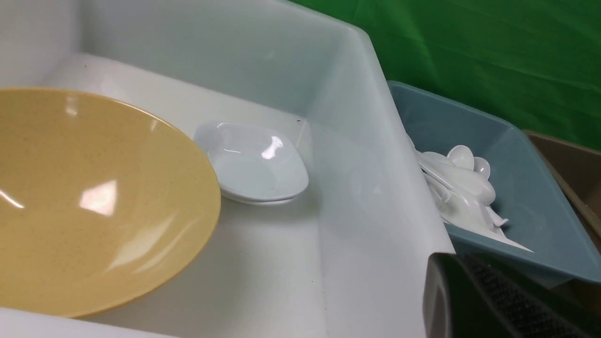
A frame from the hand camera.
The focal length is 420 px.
straight-line distance pixel (554, 235) to pixel (36, 79) (m):
0.604
pixel (121, 151) depth from viewpoint (m):
0.358
camera proximity pixel (36, 79) vs pixel (441, 177):
pixel (36, 79)
pixel (554, 235) vs pixel (198, 207) depth delta (m):
0.169
distance camera to pixel (439, 64) (m):
0.596
